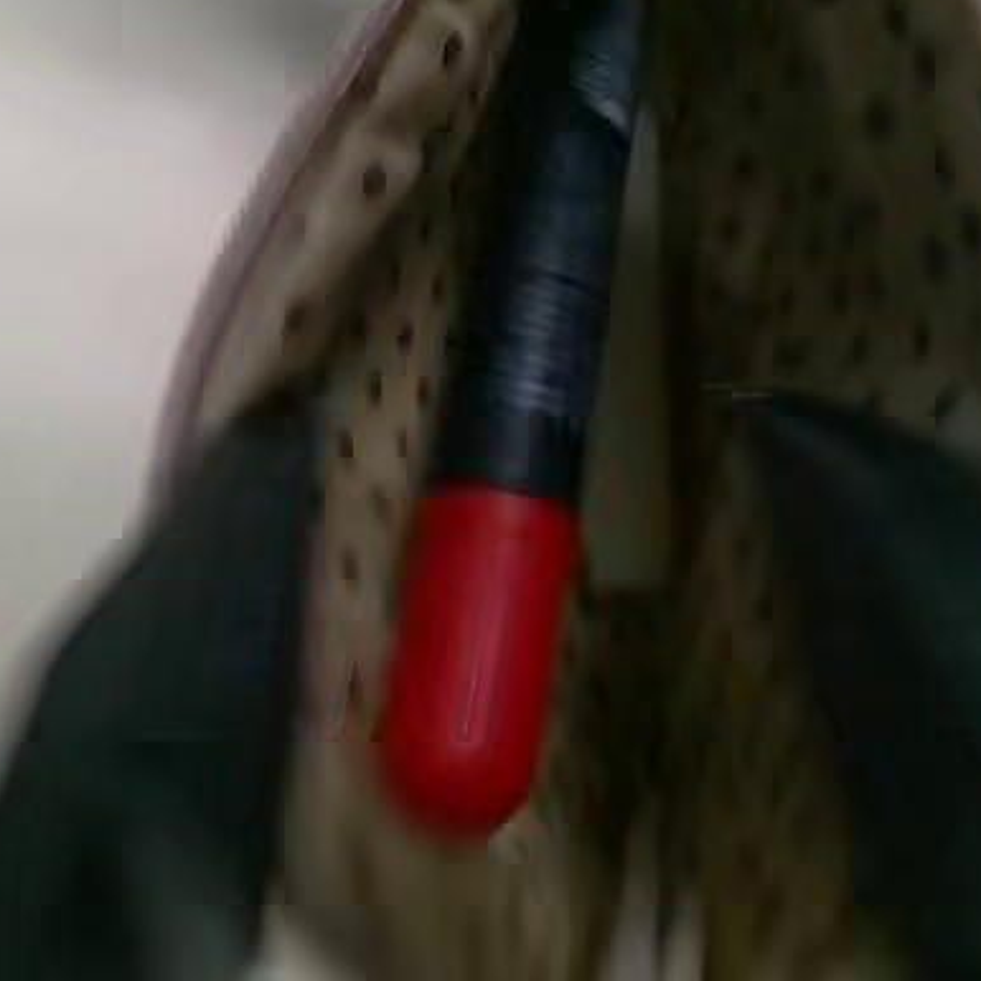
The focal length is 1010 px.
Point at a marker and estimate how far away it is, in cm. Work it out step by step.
Location: (519, 453)
Endpoints: (453, 379), (593, 406)
Size in pixels = sqrt((593 - 453)^2 + (406 - 379)^2) = 143 px
Physical size ≈ 2.2 cm
Distance from the camera = focal length * physical size / size in pixels = 1010 * 2.2 / 143 = 15.5 cm
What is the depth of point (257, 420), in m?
0.088
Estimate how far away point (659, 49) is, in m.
0.152
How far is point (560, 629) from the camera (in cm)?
14.0
